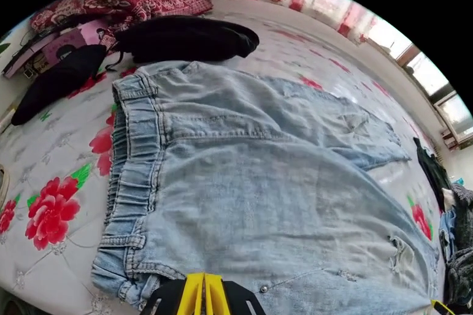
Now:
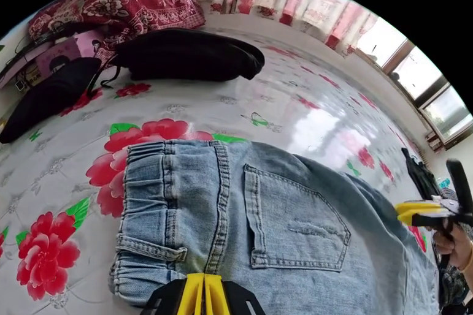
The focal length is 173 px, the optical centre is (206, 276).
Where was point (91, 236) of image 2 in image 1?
[90, 193]
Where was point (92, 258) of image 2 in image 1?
[89, 211]
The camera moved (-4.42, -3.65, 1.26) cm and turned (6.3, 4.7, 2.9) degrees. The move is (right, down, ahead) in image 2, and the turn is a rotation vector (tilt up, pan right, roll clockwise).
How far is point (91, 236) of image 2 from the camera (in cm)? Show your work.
Same point in image 1: (90, 193)
Lens distortion: too large to triangulate
Depth: about 17.3 cm
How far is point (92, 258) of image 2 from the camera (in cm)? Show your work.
Same point in image 1: (89, 211)
Lens distortion: too large to triangulate
Depth: about 17.0 cm
